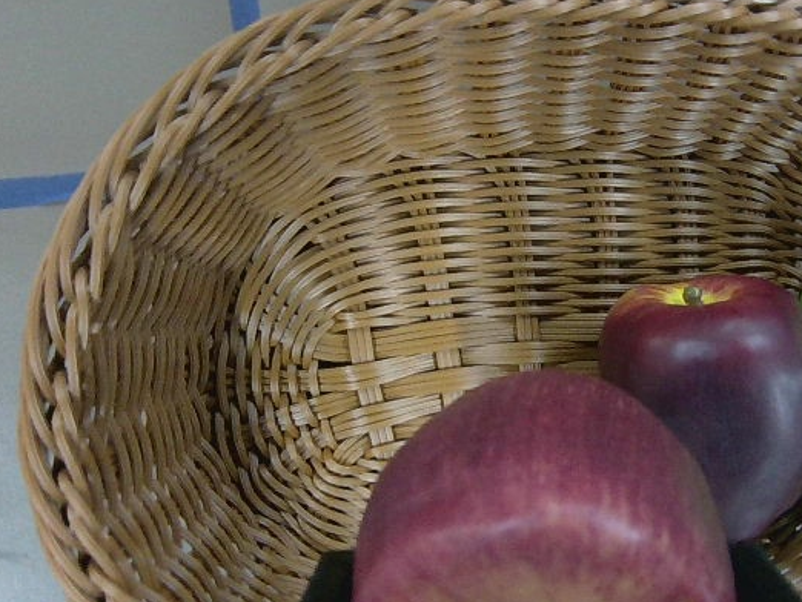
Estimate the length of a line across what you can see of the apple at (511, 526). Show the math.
Physical size ≈ 6.7 cm
Edge pixels: (360, 526), (719, 526)
Apparent size = 719 - 360 = 359 px
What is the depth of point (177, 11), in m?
0.244
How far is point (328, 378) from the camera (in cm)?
25.9
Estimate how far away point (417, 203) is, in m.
0.260
